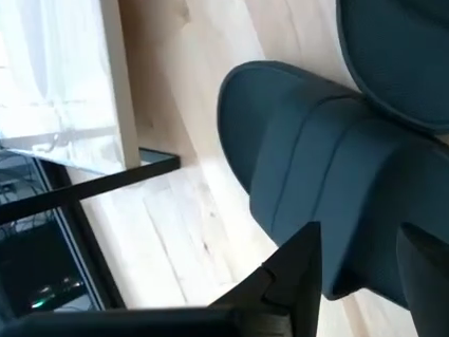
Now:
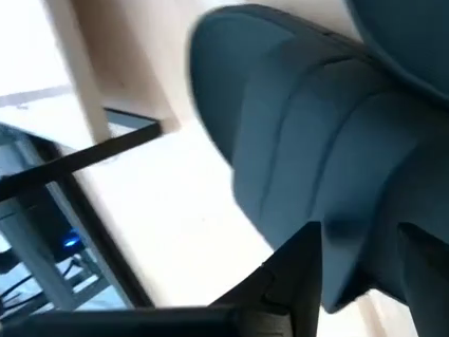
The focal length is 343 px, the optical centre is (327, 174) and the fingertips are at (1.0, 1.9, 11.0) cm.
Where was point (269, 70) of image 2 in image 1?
[288, 104]
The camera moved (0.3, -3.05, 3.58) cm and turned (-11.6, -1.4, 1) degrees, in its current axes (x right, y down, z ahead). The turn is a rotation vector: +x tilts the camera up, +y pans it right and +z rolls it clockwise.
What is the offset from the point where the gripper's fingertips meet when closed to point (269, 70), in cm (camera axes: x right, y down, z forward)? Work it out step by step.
In image 1: (288, 104)
Lens distortion: small
Without the rotation = (288, 104) rotated by (11.6, 1.4, -1) degrees = (292, 28)
Parallax in y = 28 - 70 = -42 px
Pixels from centre = 28 - 174 = -146 px
Depth = (focal length × move down - pixels from centre × move ahead) / parallax = (343 × (-3.05) - (-146) × 3.58) / (-42) = (-1046.15 - (-522.68)) / (-42) = -523.47 / (-42) = 12.5 cm
Right of the camera = (x - centre x) × depth / focal length = (269 - 327) × 12.5 / 343 = -2.1 cm
Down from the camera = (y - centre y) × depth / focal length = (70 - 174) × 12.5 / 343 = -3.8 cm
From the fingertips = (right, down, depth) - fingertips = (-2.1, -3.8, 12.5) - (1.0, 1.9, 11.0) = (-3.1, -5.7, 1.5) cm
Would closing now pinch that exact spot? no
